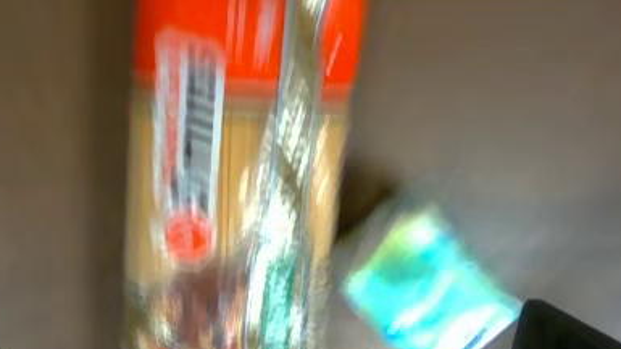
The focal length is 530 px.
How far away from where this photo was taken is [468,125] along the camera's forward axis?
0.230 meters

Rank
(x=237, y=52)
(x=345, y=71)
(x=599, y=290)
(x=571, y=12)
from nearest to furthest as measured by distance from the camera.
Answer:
(x=237, y=52) < (x=345, y=71) < (x=571, y=12) < (x=599, y=290)

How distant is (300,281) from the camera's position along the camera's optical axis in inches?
7.58

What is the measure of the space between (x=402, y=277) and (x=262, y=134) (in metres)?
0.079

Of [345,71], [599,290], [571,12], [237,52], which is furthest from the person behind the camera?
[599,290]

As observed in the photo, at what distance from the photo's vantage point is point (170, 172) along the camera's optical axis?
0.168 meters

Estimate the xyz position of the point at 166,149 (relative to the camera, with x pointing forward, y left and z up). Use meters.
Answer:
(0.166, 0.047, 0.008)

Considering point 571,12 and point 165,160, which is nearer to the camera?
point 165,160

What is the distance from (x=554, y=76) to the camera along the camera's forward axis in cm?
23.4

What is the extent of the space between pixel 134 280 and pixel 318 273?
0.220 feet

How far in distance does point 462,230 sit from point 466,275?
1.30 inches

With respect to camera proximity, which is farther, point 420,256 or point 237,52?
point 420,256

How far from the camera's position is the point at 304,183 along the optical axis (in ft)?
0.603

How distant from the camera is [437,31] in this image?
0.217 meters

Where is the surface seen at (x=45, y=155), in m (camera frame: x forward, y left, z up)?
(0.192, 0.102, 0.007)

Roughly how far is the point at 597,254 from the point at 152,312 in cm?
20.6

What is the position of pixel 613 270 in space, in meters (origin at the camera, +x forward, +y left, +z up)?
(0.265, -0.144, -0.045)

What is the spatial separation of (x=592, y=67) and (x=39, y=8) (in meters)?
0.228

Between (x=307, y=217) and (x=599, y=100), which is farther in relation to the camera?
(x=599, y=100)

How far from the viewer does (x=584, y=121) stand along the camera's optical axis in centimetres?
24.2

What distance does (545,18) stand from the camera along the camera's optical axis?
0.226m

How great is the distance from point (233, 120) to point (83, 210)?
0.080 metres

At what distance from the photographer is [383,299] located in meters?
0.205
